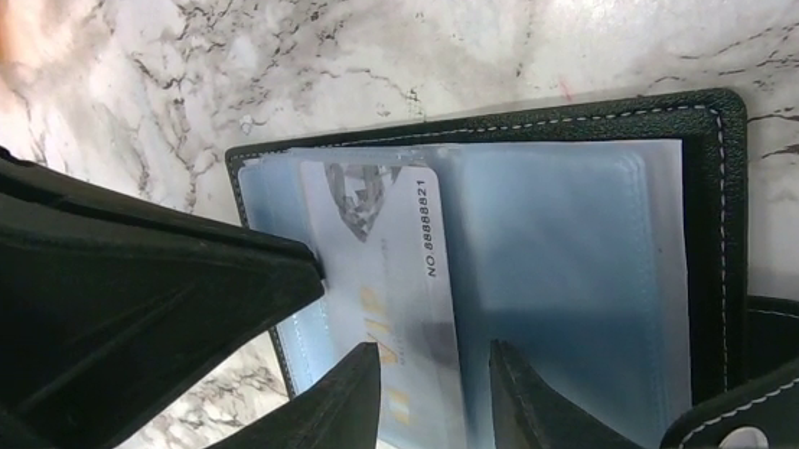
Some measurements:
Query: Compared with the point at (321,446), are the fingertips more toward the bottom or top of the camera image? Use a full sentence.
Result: The fingertips are closer to the top edge than the point at (321,446).
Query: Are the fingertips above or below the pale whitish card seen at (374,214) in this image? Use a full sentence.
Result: In the image, the fingertips are below the pale whitish card seen at (374,214).
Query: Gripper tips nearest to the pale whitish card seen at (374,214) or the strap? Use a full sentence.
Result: The hand is nearer to either the pale whitish card or the strap, and that one is the pale whitish card.
